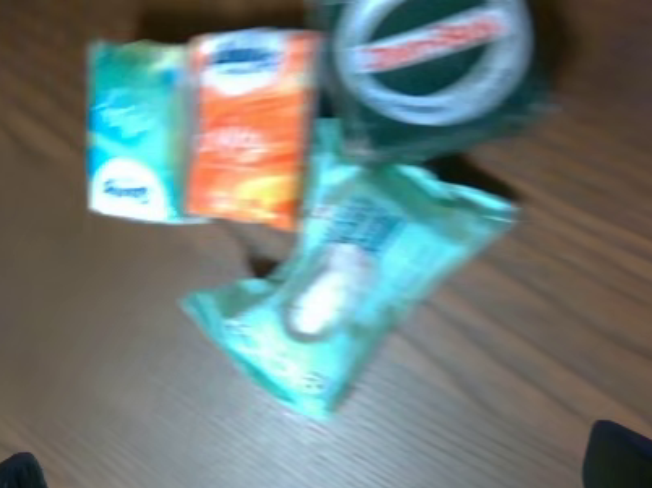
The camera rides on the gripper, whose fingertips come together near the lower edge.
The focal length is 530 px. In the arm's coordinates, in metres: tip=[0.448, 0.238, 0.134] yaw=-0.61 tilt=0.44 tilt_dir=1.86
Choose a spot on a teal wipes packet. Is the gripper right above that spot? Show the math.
Teal wipes packet: pixel (138, 91)
Going straight down, the gripper lands at: (414, 321)
Gap right in the image ≈ -0.111 m
Gap up in the image ≈ 0.094 m
Image right, in the arm's axes = (cos(yaw), sin(yaw)) = (cos(-0.61), sin(-0.61)) = (0.820, -0.573)
Image up, in the arm's axes = (-sin(yaw), cos(yaw)) = (0.573, 0.820)
Move = gap right × image right + gap up × image up = -0.111 × (0.820, -0.573) + 0.094 × (0.573, 0.820) = (-0.037, 0.141) m
Goal = tip + move = (0.448, 0.238) + (-0.037, 0.141) = (0.411, 0.379) m
Length of the move = √((-0.037)² + 0.141²) = 0.146 m
Lined up (within 0.02 m)? 0.146 ≥ 0.02, so no
